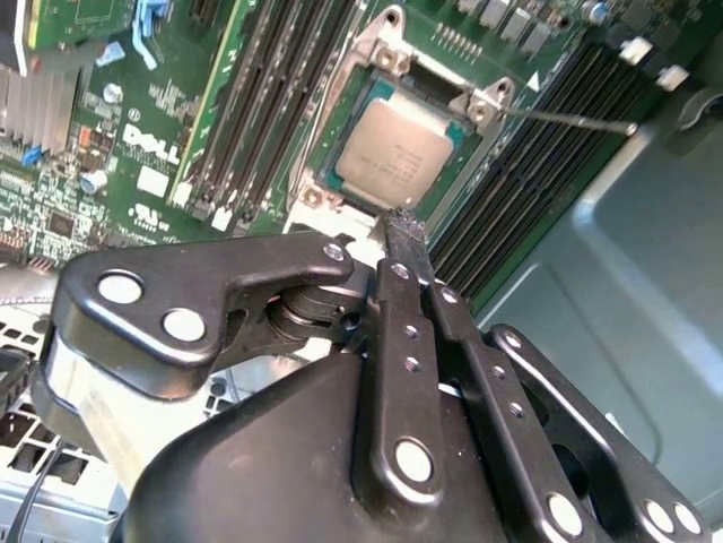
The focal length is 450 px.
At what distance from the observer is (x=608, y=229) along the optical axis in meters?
0.199

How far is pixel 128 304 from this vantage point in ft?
0.220

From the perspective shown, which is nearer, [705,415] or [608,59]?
[705,415]

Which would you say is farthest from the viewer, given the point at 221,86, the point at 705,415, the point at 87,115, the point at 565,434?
the point at 87,115

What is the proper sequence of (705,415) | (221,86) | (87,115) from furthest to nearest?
(87,115), (221,86), (705,415)

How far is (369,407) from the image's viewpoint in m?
0.070

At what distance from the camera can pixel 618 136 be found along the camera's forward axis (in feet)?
0.663

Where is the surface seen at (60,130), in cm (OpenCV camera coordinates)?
(-13.2, -6.1, 19.5)

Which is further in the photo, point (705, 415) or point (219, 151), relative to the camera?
point (219, 151)

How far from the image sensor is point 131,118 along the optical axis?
7.81 inches

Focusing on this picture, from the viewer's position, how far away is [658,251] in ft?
0.560

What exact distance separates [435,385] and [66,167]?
21.4 cm

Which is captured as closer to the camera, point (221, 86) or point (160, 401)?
point (160, 401)

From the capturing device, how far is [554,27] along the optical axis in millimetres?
179

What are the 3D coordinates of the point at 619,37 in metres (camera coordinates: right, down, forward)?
(0.096, -0.086, 0.164)

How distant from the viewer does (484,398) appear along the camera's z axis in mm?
86

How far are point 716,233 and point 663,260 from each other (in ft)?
0.062

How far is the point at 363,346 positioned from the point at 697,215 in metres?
0.144

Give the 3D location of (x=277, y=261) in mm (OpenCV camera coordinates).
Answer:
(-18, -2, 97)

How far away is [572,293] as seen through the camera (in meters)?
0.198

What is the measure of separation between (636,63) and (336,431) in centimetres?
18.0

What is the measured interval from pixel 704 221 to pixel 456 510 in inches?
5.99

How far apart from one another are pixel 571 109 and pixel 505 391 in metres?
0.154
